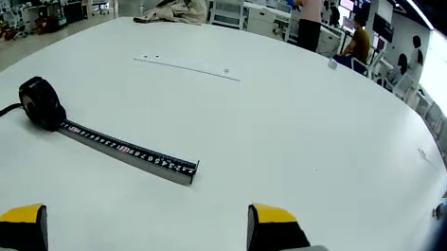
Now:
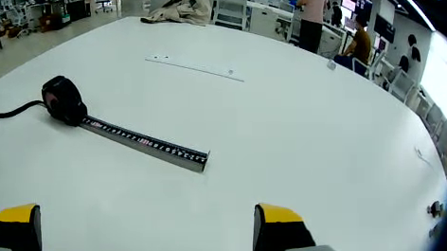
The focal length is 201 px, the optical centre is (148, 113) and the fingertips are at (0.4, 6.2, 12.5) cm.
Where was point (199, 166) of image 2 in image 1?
[187, 178]
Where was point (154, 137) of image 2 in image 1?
[135, 145]
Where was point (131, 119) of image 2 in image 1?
[113, 124]
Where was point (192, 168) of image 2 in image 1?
[179, 180]
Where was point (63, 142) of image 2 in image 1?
[43, 148]
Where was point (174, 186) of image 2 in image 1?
[161, 197]
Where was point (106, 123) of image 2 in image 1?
[84, 128]
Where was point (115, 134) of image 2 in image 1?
[93, 141]
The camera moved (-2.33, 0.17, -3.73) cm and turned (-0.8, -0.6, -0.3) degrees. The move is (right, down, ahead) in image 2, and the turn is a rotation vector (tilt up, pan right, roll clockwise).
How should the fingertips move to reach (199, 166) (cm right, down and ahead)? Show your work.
Match in image 1: (187, 178)
Lens distortion: too large to triangulate
Depth by eye ≈ 27.8 cm
Right of the camera ≈ 7.5 cm
Down from the camera ≈ 7.6 cm
Offset = (right, down, depth) - fingertips = (7.5, 7.6, 27.8) - (0.4, 6.2, 12.5) = (7.1, 1.4, 15.3) cm
Would the fingertips close on that exact spot? no
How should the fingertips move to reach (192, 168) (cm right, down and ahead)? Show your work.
Match in image 1: (179, 180)
Lens distortion: too large to triangulate
Depth by eye ≈ 28.4 cm
Right of the camera ≈ 6.6 cm
Down from the camera ≈ 8.0 cm
Offset = (right, down, depth) - fingertips = (6.6, 8.0, 28.4) - (0.4, 6.2, 12.5) = (6.2, 1.8, 15.9) cm
Would the fingertips close on that exact spot? no
